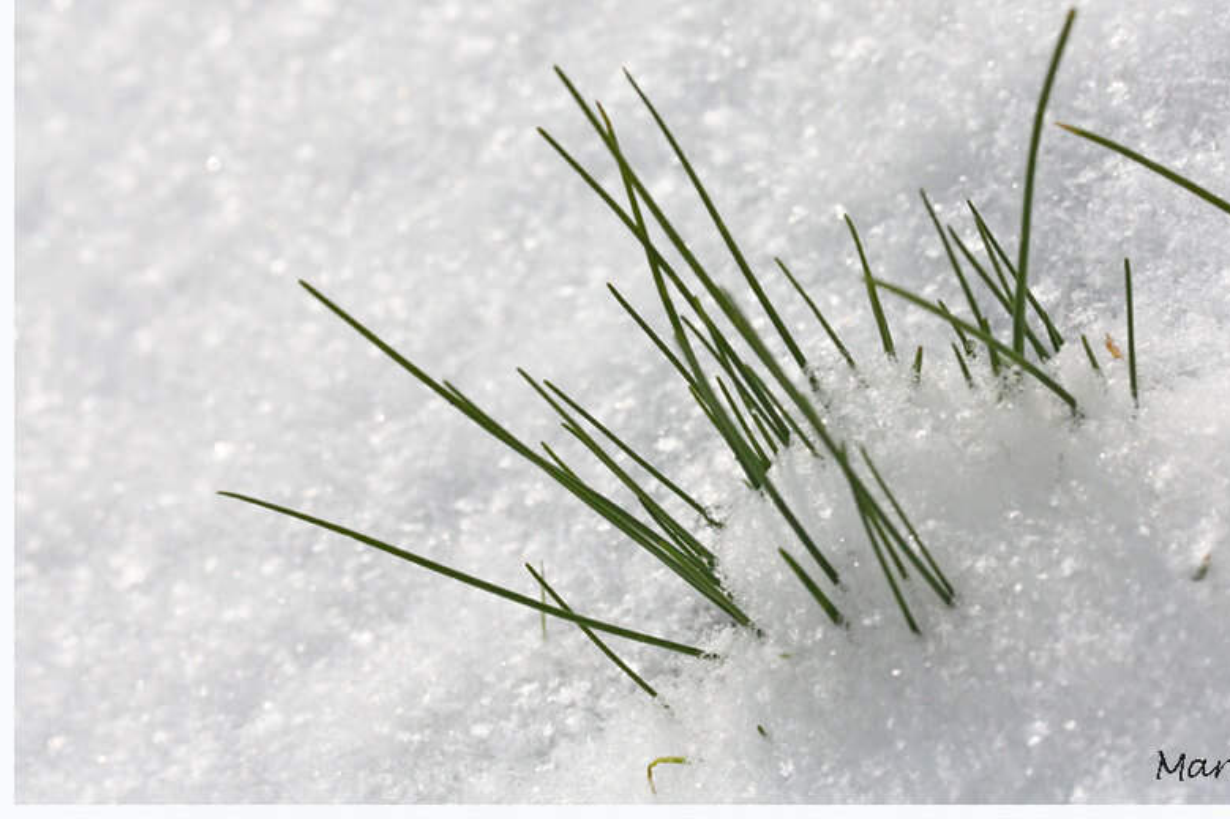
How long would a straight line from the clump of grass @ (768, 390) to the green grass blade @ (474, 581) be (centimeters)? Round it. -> About 4 centimeters
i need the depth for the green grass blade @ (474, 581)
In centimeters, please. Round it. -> About 24 centimeters
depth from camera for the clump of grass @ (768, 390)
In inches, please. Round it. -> About 10 inches
